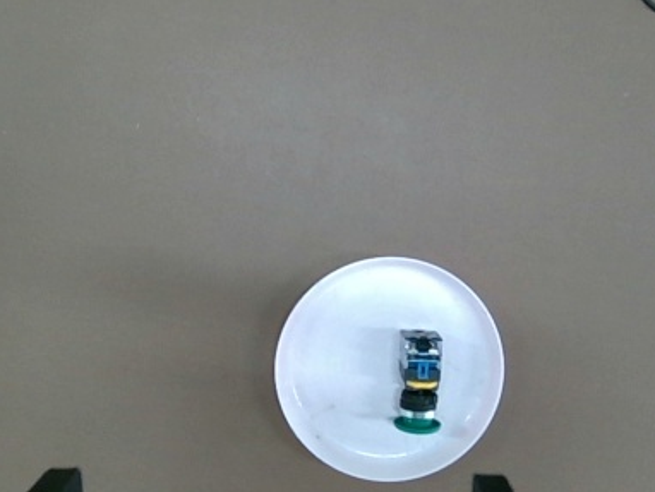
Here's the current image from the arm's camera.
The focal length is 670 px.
Width across the white plate located at 340,383, please.
a: 0.092 m b: 0.376 m c: 0.045 m d: 0.186 m
=> d
please estimate depth for the white plate located at 340,383
a: 0.553 m b: 0.967 m
=> a
